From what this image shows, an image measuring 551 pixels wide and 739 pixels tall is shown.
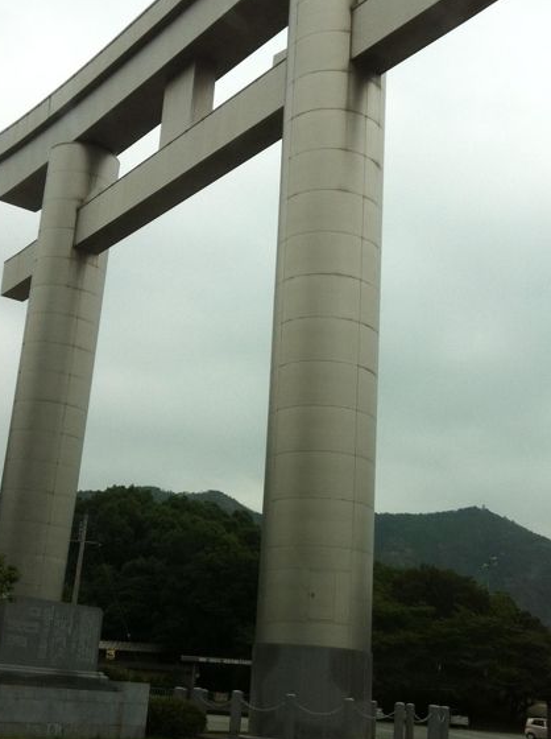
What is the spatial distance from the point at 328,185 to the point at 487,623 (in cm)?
3612

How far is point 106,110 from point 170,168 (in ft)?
18.3

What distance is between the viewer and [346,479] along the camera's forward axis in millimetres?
22877

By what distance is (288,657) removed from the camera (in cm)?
2197

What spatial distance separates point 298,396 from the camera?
2346cm

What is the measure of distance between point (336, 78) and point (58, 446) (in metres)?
16.1

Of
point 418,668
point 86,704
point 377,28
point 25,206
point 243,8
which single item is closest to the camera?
point 86,704

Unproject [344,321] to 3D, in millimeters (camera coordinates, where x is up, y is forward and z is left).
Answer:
(1155, 23717, -1683)

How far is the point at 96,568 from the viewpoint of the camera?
7048cm

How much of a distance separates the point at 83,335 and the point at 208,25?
11566mm

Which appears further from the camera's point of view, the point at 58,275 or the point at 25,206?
the point at 25,206

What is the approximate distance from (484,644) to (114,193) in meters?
33.5

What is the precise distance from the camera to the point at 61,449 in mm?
34202

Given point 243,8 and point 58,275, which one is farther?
point 58,275

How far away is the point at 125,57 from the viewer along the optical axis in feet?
111

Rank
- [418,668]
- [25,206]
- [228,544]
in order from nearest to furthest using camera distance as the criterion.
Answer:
[25,206], [418,668], [228,544]

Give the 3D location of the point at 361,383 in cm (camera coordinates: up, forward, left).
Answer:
(-34, 2371, -211)

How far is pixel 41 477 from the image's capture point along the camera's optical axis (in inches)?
1322

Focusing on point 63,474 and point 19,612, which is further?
point 63,474

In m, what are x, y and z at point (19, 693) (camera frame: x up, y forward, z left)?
(-5.80, 17.36, 4.60)

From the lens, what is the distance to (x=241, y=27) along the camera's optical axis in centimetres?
3041

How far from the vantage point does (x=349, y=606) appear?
73.5 ft

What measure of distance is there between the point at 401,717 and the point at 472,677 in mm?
33401
